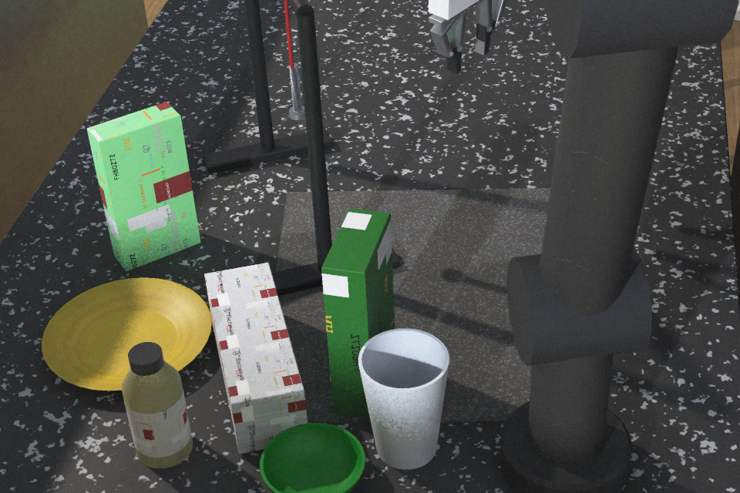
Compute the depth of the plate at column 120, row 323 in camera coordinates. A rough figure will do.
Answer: ~1.3 m
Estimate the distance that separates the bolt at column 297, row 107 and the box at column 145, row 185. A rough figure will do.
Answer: ~0.2 m
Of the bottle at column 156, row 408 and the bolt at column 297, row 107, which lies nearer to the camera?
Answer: The bottle
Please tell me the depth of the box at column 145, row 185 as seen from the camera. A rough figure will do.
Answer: ~1.3 m
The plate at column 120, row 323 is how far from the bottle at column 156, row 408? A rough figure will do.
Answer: ~0.2 m
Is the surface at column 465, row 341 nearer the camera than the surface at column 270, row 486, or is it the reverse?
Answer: The surface at column 270, row 486
